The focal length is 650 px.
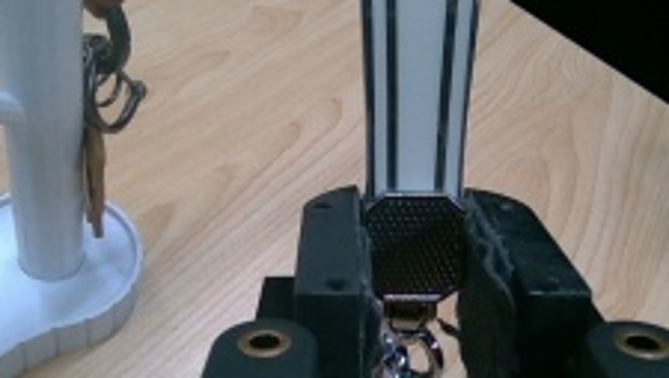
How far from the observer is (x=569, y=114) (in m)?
0.407

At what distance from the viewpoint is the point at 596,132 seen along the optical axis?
40.2cm

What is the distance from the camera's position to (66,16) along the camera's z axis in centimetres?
14.8

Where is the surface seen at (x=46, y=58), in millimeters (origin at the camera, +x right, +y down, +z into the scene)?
(-66, -30, 152)

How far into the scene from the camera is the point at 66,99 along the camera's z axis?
16.3 cm

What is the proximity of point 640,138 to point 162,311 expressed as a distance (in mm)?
330

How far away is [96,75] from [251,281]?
0.333 ft

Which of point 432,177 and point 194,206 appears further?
point 194,206

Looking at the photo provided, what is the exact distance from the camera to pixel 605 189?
1.186 feet

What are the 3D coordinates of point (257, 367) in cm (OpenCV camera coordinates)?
(-0.8, 1.9, 6.8)

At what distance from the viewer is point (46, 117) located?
0.532 ft

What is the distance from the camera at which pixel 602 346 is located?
0.232 ft

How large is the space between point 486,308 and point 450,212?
18mm

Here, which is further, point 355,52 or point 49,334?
point 355,52

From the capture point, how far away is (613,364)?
0.067 m

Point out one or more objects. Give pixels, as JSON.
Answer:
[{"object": "striped strap", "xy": [423, 28]}]

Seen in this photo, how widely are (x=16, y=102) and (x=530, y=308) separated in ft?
0.434

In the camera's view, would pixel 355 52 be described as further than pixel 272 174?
Yes
